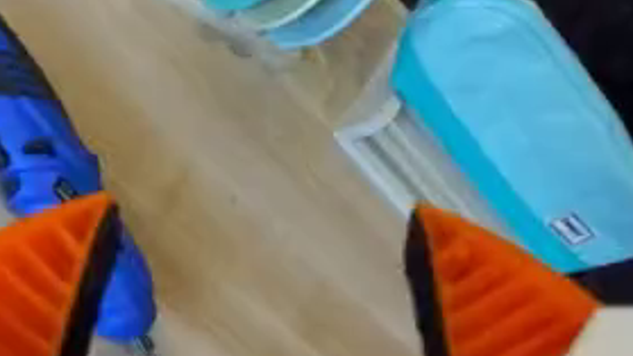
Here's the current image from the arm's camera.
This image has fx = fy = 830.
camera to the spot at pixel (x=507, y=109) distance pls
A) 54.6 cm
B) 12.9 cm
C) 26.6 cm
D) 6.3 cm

A) 54.6 cm

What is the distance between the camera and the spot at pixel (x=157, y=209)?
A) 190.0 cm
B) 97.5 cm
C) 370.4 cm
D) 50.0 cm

D) 50.0 cm

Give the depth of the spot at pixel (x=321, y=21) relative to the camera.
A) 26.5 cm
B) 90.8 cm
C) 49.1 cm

C) 49.1 cm

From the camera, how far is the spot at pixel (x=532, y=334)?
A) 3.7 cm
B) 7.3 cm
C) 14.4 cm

C) 14.4 cm

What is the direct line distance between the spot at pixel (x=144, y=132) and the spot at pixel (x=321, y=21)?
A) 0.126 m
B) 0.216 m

A) 0.126 m

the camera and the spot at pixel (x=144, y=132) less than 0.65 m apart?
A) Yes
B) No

A) Yes

